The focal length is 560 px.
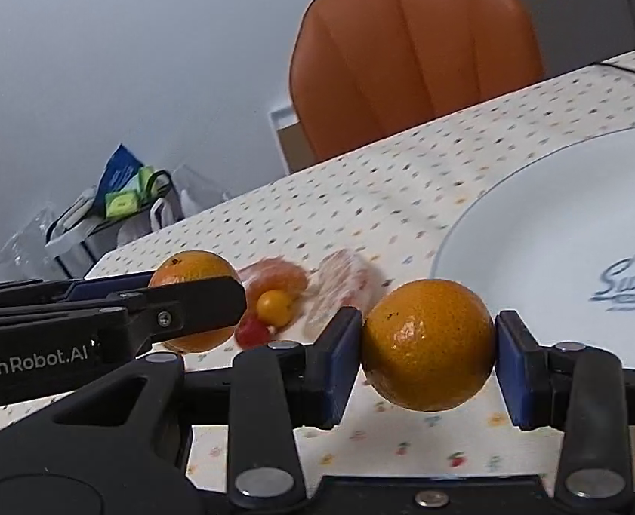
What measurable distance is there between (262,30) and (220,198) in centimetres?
62.0

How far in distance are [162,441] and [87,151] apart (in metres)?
2.423

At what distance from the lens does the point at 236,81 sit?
200.4 cm

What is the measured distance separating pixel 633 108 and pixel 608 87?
6.6 cm

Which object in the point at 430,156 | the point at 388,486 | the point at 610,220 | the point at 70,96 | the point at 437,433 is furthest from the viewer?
the point at 70,96

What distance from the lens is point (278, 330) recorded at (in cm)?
38.1

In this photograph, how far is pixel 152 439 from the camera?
2.89 inches

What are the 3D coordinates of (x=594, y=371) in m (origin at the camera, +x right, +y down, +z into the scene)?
(0.045, 0.020, 0.084)

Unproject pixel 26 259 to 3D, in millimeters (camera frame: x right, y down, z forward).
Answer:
(-1415, 52, 2469)

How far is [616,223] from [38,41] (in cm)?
235.9

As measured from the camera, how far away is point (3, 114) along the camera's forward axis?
222.6cm

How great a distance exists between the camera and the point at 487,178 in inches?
16.58

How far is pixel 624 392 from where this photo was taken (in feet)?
0.248

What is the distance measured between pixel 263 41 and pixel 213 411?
1987 millimetres

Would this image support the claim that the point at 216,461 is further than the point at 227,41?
No

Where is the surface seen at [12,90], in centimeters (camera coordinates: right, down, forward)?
(-138.5, -66.9, 215.6)

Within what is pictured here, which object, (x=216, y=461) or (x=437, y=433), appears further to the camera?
(x=216, y=461)

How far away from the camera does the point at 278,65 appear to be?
195.1cm

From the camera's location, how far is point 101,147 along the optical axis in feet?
7.314

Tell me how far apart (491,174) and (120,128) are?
6.703ft

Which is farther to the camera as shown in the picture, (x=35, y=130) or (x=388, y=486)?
(x=35, y=130)

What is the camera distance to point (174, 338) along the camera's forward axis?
0.154m

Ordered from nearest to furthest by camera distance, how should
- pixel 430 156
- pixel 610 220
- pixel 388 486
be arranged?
pixel 388 486, pixel 610 220, pixel 430 156
